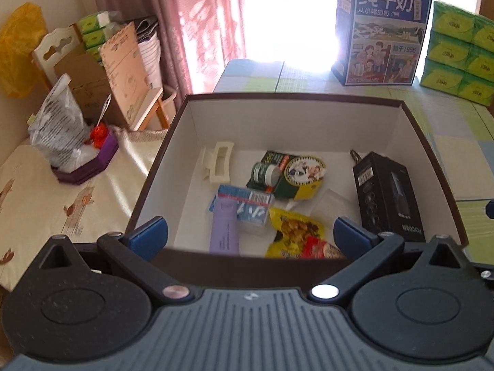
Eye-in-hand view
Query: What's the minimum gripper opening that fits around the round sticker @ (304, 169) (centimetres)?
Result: Maybe 6.3 centimetres.
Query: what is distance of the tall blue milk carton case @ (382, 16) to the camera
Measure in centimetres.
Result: It's 45.4 centimetres away.
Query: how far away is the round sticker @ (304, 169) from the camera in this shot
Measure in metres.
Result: Roughly 0.389 metres from the viewpoint.
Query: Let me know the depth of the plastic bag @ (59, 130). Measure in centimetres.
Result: Close to 78.8 centimetres.
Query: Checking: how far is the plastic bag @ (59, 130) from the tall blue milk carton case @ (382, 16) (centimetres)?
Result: Somewhere around 112.0 centimetres.
